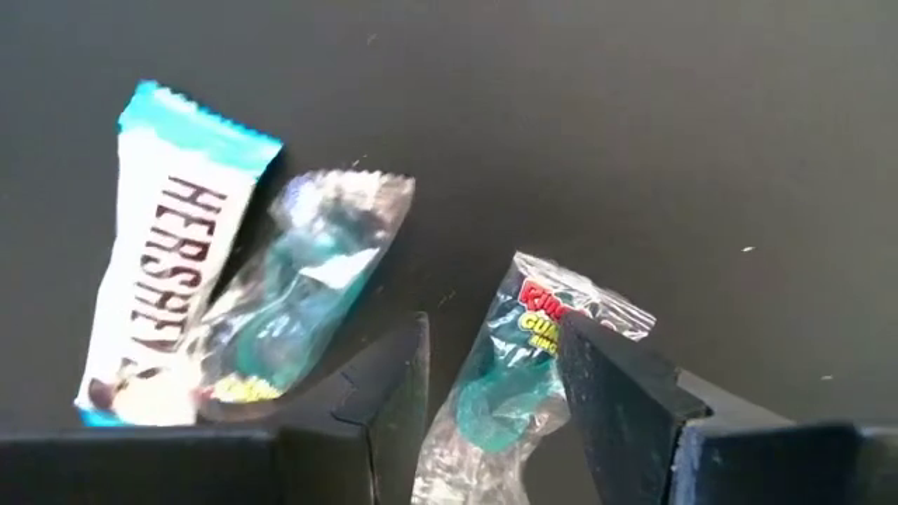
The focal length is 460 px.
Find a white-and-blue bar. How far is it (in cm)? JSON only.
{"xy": [170, 309], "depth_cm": 10.8}
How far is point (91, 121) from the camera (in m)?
0.11
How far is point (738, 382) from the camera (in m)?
0.12
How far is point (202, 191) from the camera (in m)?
0.10
